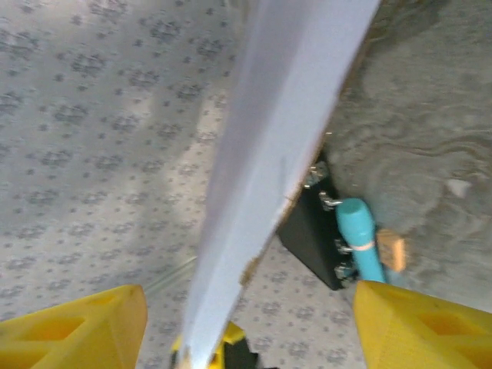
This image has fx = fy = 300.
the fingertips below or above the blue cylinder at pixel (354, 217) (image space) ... below
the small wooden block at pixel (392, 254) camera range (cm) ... 39.5
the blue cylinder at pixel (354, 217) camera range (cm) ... 39.4
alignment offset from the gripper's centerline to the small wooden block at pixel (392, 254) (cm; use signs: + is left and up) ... [-19.2, -18.0]
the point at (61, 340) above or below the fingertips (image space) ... below
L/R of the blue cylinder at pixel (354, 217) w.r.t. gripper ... right
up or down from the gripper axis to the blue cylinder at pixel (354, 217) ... down
